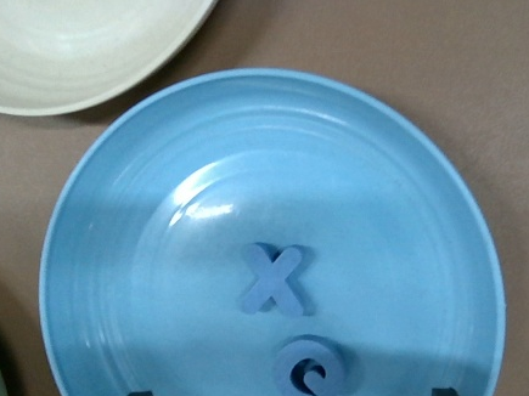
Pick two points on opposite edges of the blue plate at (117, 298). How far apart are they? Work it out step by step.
True span ≈ 19.1 cm
Edges: (39, 292), (504, 292)
Span in pixels = 504 - 39 = 465 px
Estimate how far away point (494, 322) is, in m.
0.176
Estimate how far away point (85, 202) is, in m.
0.202
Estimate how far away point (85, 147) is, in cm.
22.4
